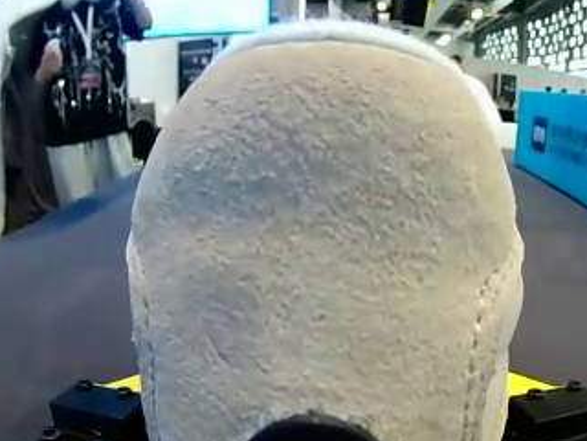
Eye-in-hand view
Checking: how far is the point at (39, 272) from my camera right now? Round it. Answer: 0.25 meters.
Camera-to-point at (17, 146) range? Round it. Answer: 2.27 meters.
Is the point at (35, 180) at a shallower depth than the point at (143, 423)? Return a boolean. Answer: False
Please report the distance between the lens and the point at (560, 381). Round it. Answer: 0.13 meters.
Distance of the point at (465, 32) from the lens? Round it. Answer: 6.12 meters.
